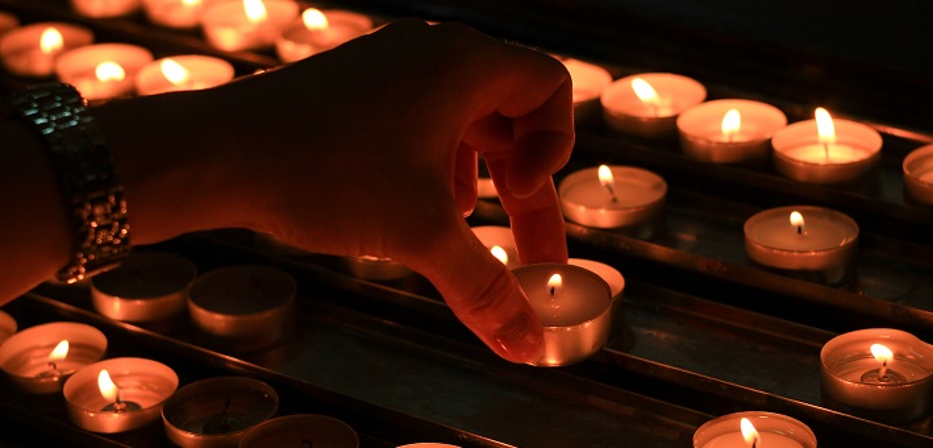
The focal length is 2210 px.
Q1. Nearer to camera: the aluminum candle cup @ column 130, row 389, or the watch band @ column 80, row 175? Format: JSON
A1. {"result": "watch band"}

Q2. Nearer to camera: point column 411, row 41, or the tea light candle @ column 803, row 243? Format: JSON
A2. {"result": "point column 411, row 41"}

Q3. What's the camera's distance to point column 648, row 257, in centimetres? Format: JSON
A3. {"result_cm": 79}

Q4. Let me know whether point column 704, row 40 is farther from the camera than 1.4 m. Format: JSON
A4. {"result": false}

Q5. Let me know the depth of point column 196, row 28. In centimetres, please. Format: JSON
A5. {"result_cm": 98}

